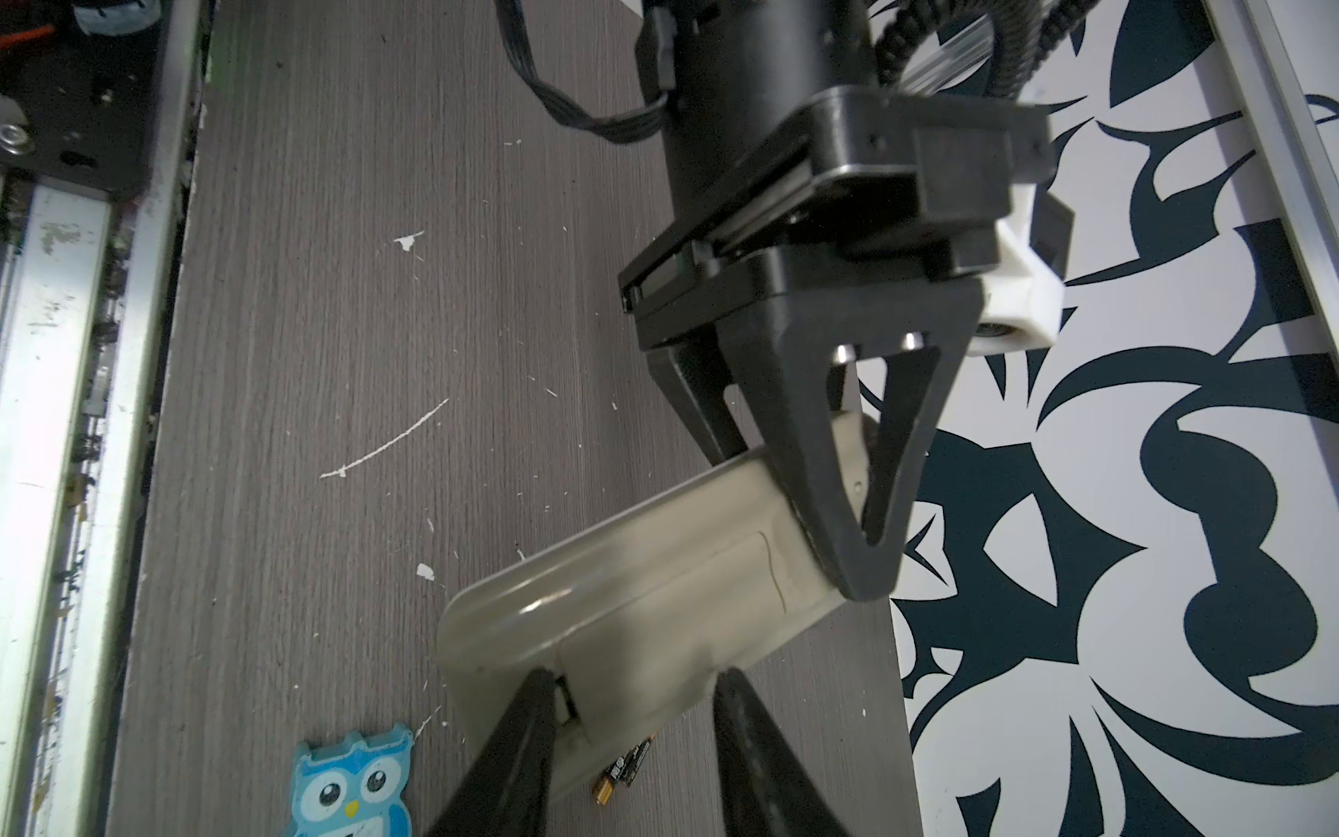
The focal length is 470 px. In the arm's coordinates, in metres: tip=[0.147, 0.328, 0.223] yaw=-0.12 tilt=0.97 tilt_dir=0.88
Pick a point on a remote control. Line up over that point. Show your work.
Remote control: pixel (637, 608)
Spot straight below the gripper: (612, 686)
Gap right in the picture ≈ 0.003 m
Gap up in the picture ≈ 0.014 m
Picture right, in the arm's axes = (cos(yaw), sin(yaw)) = (cos(-0.12), sin(-0.12)) = (0.993, -0.120)
Picture up, in the arm's axes = (-sin(yaw), cos(yaw)) = (0.120, 0.993)
Move = gap right × picture right + gap up × picture up = 0.003 × (0.993, -0.120) + 0.014 × (0.120, 0.993) = (0.005, 0.014) m
Target = tip + move = (0.147, 0.328) + (0.005, 0.014) = (0.152, 0.342) m
Distance to move = √(0.005² + 0.014²) = 0.015 m
Already lined up (within 0.02 m)? 0.015 < 0.02, so yes
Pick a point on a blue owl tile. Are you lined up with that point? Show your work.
Blue owl tile: pixel (351, 785)
Spot straight below the gripper: (612, 686)
Gap right in the picture ≈ -0.010 m
Gap up in the picture ≈ -0.064 m
Picture right, in the arm's axes = (cos(yaw), sin(yaw)) = (cos(-0.12), sin(-0.12)) = (0.993, -0.120)
Picture up, in the arm's axes = (-sin(yaw), cos(yaw)) = (0.120, 0.993)
Move = gap right × picture right + gap up × picture up = -0.010 × (0.993, -0.120) + (-0.064) × (0.120, 0.993) = (-0.018, -0.062) m
Target = tip + move = (0.147, 0.328) + (-0.018, -0.062) = (0.129, 0.266) m
Distance to move = √((-0.018)² + (-0.062)²) = 0.065 m
Lined up (within 0.02 m)? 0.065 ≥ 0.02, so no
